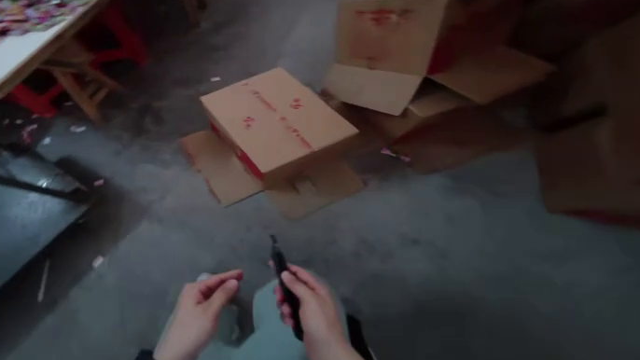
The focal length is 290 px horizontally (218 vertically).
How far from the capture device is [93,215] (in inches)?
43.42

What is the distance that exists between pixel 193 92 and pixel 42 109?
85.0cm

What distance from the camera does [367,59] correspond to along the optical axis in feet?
3.615

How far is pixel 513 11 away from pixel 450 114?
48.3cm

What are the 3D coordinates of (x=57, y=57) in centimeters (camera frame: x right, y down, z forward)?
(-90.6, -55.7, 71.8)

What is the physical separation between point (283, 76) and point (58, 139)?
4.038ft

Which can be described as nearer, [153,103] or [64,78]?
[64,78]

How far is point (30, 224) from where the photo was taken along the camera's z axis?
2.927 ft

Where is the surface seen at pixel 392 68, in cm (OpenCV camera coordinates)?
(25.0, -50.3, 106.9)

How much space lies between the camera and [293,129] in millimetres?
1020

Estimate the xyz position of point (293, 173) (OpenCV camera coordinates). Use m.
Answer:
(-0.094, -0.031, 1.121)

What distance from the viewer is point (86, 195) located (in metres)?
0.971

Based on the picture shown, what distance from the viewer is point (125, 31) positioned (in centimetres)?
117.2

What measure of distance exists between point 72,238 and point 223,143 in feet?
2.817

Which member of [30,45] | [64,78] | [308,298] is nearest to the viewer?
[308,298]

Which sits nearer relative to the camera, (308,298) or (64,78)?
(308,298)

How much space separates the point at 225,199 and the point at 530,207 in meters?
1.160

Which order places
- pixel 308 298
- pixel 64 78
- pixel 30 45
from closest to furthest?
pixel 308 298, pixel 30 45, pixel 64 78

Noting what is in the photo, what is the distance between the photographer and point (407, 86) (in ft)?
3.622

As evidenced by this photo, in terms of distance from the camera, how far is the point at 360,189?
4.552 ft

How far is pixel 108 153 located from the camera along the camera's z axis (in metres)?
1.189

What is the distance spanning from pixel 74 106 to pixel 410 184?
1.746 meters
